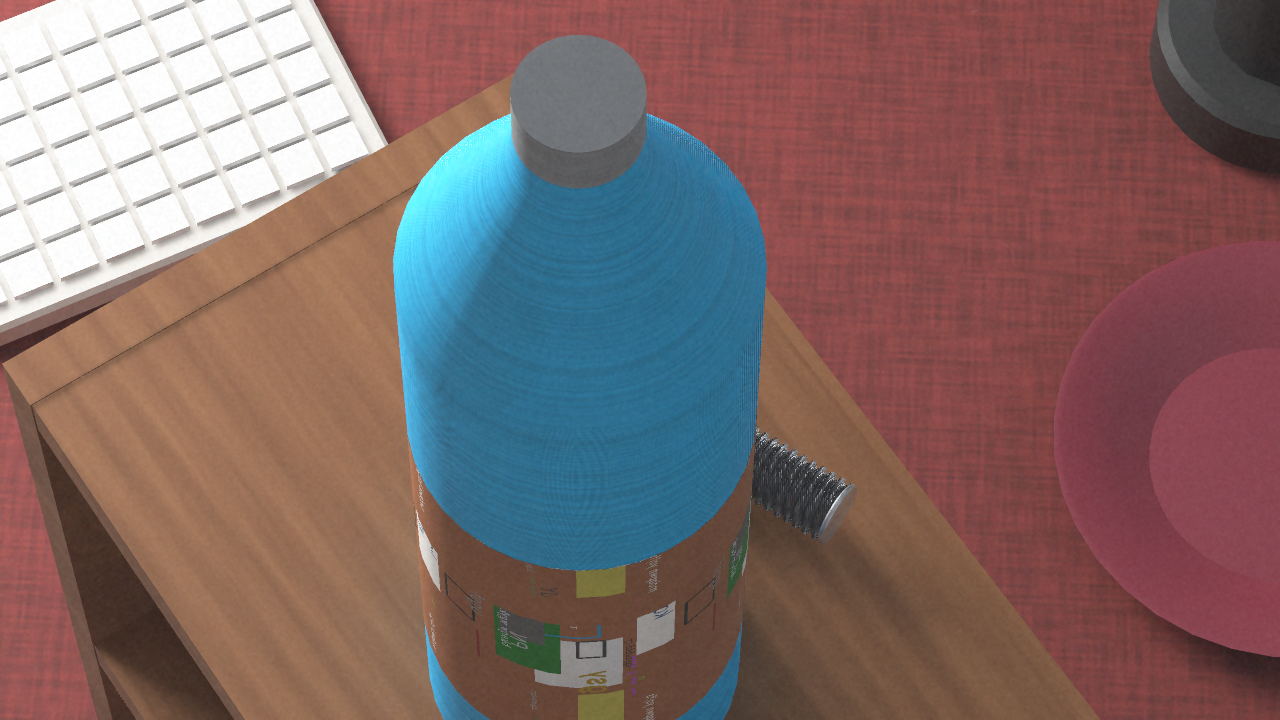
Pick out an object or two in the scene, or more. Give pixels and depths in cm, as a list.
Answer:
- bottle [581,402]: 100.2 cm

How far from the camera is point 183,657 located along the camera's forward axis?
142.1 cm

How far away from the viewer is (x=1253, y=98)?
1.702 metres

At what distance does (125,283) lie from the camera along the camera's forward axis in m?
1.688

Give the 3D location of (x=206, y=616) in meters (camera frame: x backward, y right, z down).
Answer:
(-1.238, -0.123, 0.073)

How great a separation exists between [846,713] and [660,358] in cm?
25.2

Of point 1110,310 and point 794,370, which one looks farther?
point 1110,310

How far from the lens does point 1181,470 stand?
1662 millimetres

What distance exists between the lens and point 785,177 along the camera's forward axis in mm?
1724

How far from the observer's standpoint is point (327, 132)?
1.712 metres

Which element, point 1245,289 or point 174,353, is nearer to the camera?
point 174,353

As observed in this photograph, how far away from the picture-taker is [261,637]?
123.5cm

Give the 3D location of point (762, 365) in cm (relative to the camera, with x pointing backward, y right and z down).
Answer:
(-127.6, 3.6, 0.2)

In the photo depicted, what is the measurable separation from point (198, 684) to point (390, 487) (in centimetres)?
18.8

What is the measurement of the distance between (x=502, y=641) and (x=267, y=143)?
61.4 centimetres

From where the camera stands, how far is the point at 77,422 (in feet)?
4.153

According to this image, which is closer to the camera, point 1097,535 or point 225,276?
point 225,276

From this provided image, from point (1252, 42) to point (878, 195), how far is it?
0.158 meters
